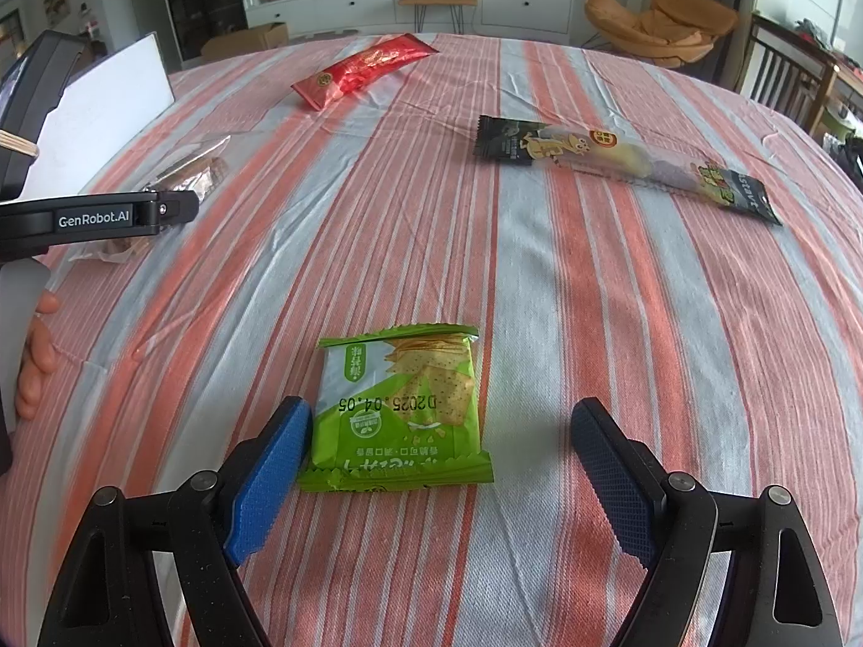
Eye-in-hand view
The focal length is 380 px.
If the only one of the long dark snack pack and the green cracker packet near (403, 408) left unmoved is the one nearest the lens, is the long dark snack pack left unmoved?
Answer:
no
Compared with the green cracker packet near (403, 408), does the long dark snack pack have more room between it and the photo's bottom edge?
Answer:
yes
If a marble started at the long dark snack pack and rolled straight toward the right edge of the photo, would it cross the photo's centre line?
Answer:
no
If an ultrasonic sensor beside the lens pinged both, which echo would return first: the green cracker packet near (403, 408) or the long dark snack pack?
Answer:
the green cracker packet
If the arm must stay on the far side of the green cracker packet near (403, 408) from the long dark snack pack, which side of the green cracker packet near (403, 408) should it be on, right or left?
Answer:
left
